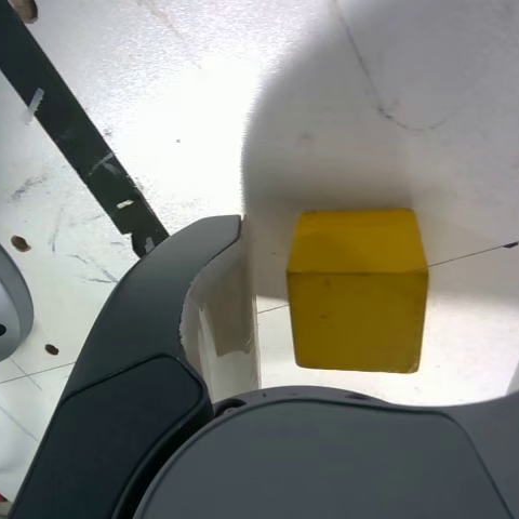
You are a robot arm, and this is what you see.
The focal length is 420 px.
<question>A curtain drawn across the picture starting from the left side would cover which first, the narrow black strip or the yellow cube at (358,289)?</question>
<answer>the narrow black strip</answer>
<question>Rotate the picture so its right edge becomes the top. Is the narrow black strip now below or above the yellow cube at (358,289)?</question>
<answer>below</answer>
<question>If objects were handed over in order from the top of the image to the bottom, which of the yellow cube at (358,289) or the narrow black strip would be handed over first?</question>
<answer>the narrow black strip</answer>
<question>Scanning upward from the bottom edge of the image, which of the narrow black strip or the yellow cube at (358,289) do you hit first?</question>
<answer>the yellow cube</answer>
